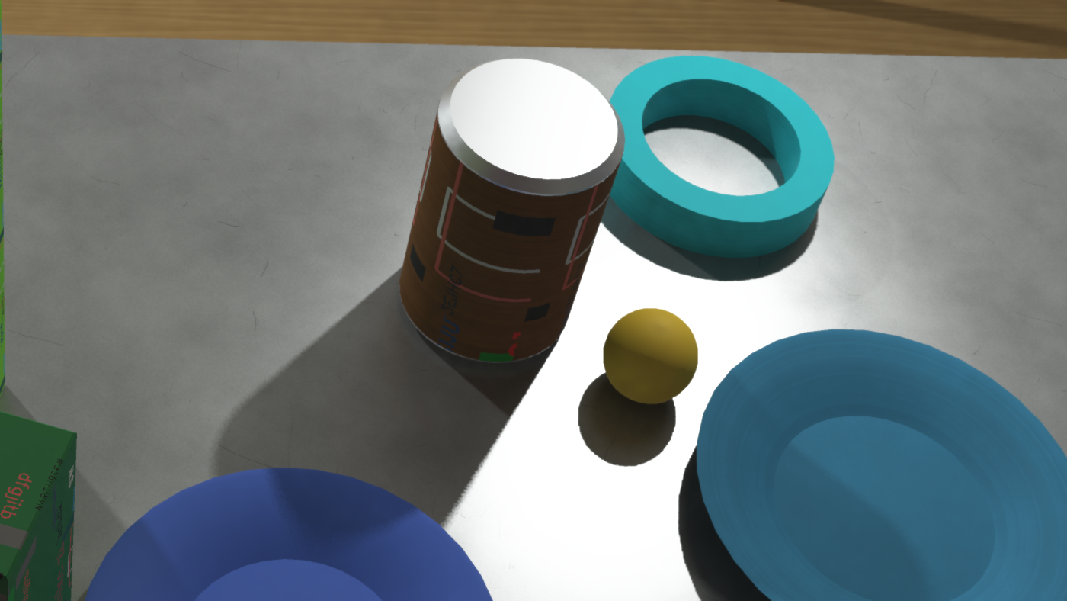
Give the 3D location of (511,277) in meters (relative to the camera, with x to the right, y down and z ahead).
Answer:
(-0.009, -0.009, 0.750)

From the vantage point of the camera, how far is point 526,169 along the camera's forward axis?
2.349ft

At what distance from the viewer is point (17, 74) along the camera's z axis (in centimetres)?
84.9

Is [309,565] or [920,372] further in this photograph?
[920,372]

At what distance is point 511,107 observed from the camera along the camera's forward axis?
73.7 centimetres

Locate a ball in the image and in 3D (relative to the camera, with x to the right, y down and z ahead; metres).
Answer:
(650, 355), at (0.047, 0.022, 0.769)

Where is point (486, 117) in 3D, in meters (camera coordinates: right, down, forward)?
(-0.018, -0.070, 0.730)

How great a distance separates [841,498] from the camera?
0.780m

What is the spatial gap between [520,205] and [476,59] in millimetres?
214

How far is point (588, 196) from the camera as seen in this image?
2.385ft

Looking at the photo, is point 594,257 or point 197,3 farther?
point 197,3

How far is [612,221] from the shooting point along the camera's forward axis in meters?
0.864

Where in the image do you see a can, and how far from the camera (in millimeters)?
(508,208), 721 millimeters

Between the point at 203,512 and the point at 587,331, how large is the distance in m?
0.196

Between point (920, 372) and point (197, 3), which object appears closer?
point (920, 372)

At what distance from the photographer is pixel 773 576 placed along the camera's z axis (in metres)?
0.735

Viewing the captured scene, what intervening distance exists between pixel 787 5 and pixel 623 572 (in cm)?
140.1

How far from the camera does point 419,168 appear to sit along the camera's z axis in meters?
0.861

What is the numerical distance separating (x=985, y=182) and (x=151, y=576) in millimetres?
464
